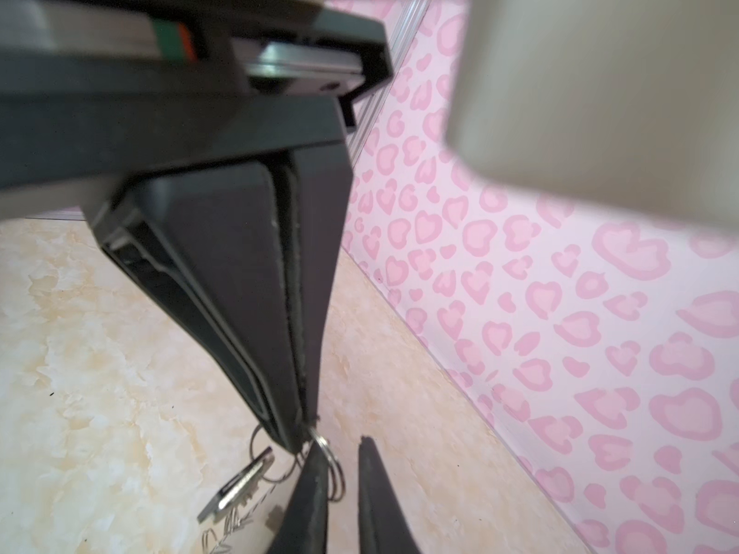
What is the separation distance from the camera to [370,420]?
491mm

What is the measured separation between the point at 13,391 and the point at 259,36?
1.439 feet

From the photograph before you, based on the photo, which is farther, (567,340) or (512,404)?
(512,404)

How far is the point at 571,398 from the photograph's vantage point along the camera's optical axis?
571 millimetres

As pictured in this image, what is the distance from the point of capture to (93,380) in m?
0.330

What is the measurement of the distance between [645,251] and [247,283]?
62.6 centimetres

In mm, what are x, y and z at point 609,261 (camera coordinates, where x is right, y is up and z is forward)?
(381, 24, 534)

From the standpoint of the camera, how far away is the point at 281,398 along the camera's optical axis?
77 mm

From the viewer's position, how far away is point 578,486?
22.48 inches

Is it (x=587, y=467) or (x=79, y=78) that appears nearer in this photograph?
(x=79, y=78)

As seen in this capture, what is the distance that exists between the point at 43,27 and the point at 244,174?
2.8cm

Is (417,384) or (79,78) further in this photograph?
(417,384)

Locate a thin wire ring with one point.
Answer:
(327, 448)

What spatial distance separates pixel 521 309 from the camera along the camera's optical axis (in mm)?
615

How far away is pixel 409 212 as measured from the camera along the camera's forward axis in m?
0.759

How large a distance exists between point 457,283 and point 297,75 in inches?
25.92

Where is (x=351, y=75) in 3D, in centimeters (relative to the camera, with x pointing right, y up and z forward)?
(-0.5, 5.0, 8.2)

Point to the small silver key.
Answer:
(237, 482)

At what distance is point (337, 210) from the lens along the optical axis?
0.240 ft
